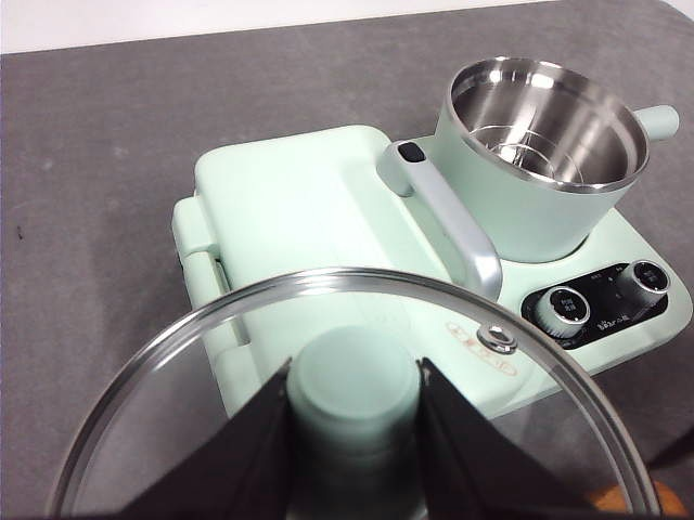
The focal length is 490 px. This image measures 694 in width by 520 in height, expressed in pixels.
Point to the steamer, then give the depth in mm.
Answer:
(542, 163), 446 mm

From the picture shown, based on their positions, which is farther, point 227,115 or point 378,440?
point 227,115

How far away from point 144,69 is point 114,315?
0.335 m

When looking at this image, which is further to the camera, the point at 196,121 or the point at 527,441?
the point at 196,121

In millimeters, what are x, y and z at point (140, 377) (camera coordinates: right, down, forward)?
(-70, 38, 161)

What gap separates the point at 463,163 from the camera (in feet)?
1.189

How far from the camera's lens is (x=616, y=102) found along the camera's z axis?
40.6cm

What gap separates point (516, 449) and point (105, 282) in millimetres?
395

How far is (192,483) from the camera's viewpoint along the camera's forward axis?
0.242ft

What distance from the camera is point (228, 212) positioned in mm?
348

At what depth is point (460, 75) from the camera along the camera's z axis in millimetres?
391

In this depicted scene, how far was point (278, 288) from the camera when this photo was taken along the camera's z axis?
18.4 centimetres

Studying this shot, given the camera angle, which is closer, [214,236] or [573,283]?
[214,236]

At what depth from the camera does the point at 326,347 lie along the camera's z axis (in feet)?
0.370

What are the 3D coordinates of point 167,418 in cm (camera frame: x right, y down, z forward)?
(-6.2, 5.2, 16.3)

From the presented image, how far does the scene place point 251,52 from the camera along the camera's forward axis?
63.1cm

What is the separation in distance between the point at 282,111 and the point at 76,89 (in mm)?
223

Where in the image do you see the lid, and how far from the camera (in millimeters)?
(358, 314), 200 millimeters

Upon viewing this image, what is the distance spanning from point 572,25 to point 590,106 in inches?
18.88
